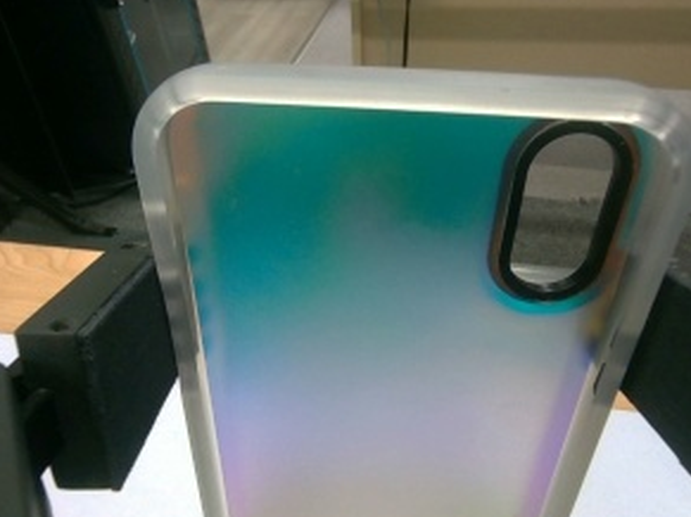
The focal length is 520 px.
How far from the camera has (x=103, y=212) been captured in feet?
4.909

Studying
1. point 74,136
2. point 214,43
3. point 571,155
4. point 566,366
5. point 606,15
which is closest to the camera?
point 566,366

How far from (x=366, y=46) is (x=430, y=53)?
0.544 feet

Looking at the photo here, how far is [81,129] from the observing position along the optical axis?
55.84 inches

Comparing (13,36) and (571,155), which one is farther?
(571,155)

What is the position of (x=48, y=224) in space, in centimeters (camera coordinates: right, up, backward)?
(-84.4, 9.8, -147.0)

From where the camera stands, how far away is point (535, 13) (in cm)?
120.0

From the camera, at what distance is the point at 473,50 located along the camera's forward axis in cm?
128.9

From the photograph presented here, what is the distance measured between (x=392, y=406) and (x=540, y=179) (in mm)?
1574

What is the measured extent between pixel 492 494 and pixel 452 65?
1.367m

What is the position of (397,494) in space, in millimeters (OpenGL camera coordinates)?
(10, -44, -94)

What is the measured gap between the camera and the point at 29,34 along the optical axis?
4.055ft

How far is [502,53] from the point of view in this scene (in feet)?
4.185

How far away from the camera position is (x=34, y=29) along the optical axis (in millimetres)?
1232

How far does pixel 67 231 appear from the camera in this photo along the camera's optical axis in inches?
56.70

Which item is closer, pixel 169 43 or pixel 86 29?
pixel 86 29

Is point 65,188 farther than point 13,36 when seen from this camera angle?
Yes

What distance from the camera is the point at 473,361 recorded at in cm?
7.9

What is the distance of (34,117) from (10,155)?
0.168 m

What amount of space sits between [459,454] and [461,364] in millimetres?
20

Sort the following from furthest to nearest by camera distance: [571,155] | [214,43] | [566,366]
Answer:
[214,43]
[571,155]
[566,366]

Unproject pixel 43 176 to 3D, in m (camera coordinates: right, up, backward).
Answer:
(-0.818, 0.222, -1.402)

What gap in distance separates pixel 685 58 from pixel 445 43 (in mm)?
551
